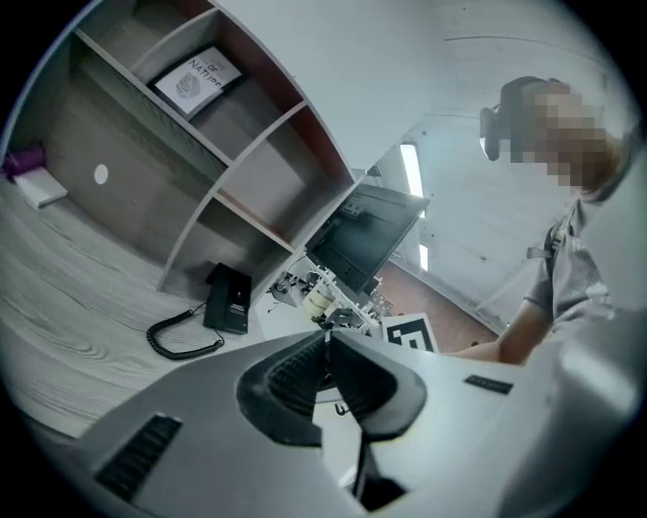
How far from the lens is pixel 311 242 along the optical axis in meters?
1.130

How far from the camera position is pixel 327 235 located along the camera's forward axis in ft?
3.608

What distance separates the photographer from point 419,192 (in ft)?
5.739

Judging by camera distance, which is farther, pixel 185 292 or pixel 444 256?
pixel 444 256

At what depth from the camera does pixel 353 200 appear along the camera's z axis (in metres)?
0.998

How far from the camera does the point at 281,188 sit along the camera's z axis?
440mm

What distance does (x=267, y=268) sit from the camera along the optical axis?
0.470 meters

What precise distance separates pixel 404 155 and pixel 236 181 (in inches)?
71.22

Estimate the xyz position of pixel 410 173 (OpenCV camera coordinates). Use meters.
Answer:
(1.032, -1.035, 1.580)

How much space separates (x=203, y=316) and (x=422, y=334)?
459 millimetres

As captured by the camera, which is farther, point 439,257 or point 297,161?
point 439,257

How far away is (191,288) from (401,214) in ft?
3.340

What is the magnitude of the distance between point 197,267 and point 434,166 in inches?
102.26

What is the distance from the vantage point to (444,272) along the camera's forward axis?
375.2 centimetres

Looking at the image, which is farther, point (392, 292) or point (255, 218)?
point (392, 292)

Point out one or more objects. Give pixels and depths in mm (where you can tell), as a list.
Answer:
- black telephone [227,298]: 371 mm
- dark monitor [365,238]: 901 mm
- framed card [195,78]
- coiled cord [180,354]

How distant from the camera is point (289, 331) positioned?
189.9 cm

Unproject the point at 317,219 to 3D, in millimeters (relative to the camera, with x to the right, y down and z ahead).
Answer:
(-24, -119, 450)
